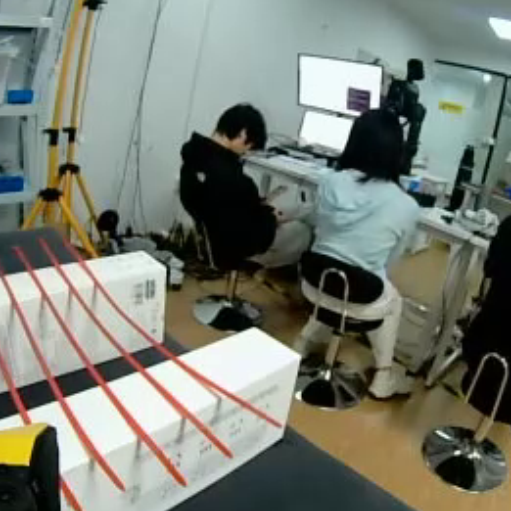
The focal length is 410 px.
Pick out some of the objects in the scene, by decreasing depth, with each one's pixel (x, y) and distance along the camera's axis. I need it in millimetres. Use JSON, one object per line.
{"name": "computer monitor", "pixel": [329, 132], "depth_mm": 2605}
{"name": "computer monitor", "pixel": [327, 85], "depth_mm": 2450}
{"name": "white desk", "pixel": [464, 245], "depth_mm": 1688}

